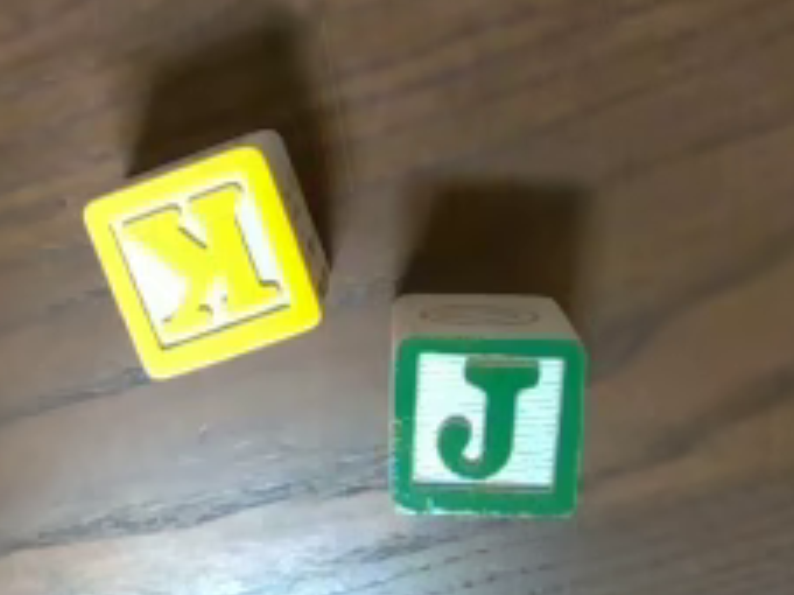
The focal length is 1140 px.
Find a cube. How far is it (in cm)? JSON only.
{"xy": [204, 236], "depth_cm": 17.5}
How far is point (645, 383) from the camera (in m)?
0.209
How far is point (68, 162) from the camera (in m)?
0.204
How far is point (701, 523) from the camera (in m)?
0.216
